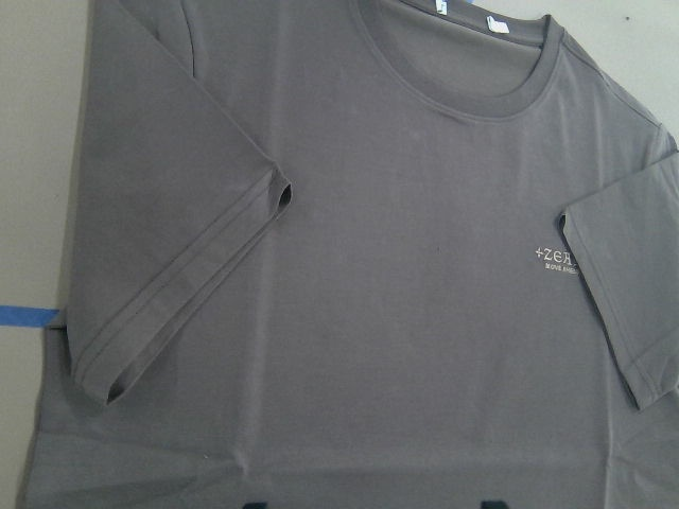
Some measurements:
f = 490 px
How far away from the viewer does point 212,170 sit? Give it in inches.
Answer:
It's about 11.8 inches away.
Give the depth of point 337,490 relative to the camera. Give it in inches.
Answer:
The camera is 11.9 inches from point 337,490.
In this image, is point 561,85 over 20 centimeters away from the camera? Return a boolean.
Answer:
true
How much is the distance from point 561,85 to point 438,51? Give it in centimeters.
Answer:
roughly 12.5 centimeters
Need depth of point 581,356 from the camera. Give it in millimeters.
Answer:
Its depth is about 388 millimeters.
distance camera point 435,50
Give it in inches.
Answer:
It's 15.0 inches away.
